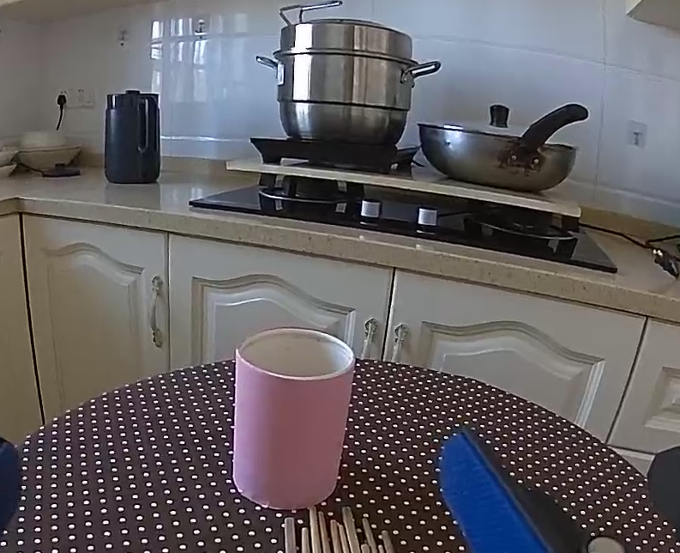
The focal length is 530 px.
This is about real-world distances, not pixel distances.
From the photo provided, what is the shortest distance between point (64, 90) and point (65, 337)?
0.995m

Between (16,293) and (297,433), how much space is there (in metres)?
0.971

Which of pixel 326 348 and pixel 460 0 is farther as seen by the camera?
pixel 460 0

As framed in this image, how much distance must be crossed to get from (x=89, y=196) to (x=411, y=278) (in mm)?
688

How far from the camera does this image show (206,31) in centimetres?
138.3

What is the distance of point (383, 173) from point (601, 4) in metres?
0.771

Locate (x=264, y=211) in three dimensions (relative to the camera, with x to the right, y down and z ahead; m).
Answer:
(-0.133, -0.115, 0.930)

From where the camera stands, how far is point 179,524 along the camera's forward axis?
0.320m

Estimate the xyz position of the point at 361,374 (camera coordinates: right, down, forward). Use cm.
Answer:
(2.5, 10.6, 56.9)

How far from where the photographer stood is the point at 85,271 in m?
0.990

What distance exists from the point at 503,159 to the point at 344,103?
31.2 cm

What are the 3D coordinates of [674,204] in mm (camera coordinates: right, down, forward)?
(866, -181, 1143)

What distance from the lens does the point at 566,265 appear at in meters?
0.778

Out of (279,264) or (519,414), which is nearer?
(519,414)

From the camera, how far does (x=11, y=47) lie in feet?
4.567

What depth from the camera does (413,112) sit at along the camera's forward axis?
1284 millimetres

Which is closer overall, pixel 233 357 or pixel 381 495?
pixel 381 495

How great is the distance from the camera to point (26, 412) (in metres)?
1.091

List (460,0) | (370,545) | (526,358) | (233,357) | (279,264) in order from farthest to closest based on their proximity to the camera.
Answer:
(460,0) → (233,357) → (279,264) → (526,358) → (370,545)

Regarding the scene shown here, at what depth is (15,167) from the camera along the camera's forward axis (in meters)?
1.351

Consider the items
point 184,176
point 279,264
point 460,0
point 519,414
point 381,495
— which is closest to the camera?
point 381,495

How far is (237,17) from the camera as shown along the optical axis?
1.346 m

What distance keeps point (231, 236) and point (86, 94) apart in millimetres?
1097
